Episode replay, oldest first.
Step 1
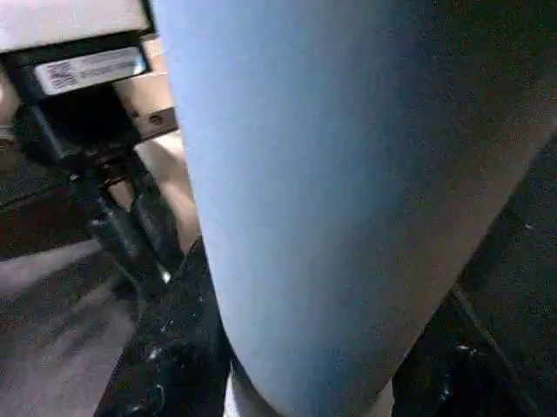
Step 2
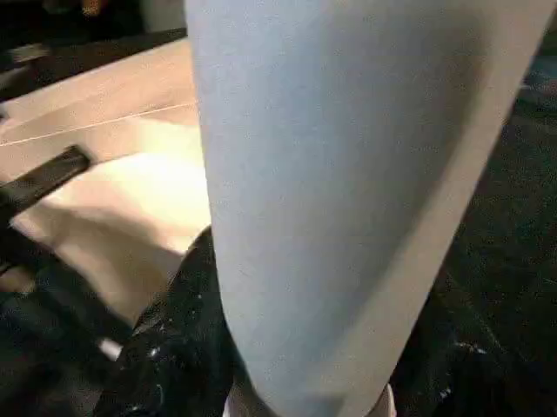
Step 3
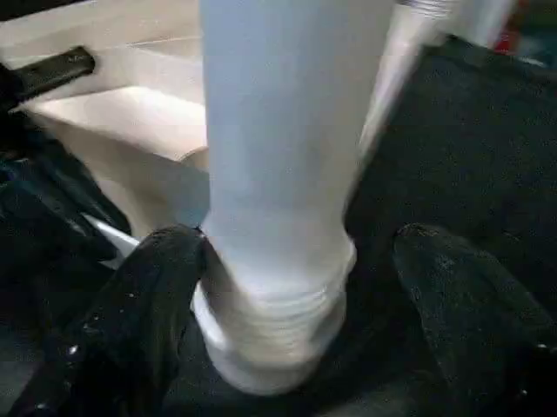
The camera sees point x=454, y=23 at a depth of 0.463 m.
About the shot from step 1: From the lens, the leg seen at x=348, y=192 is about 0.043 m away.
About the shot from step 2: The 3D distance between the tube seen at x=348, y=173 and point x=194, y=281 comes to 0.044 m.
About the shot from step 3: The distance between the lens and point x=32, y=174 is 0.159 m.
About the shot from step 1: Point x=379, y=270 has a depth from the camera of 0.052 m.
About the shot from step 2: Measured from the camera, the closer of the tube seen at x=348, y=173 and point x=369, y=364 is the tube seen at x=348, y=173.
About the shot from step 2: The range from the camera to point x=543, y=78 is 0.498 m.
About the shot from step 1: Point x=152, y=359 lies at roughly 0.062 m from the camera.
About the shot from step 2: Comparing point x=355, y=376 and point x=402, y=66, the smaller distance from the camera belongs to point x=402, y=66.
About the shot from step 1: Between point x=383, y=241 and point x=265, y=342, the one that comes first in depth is point x=383, y=241.
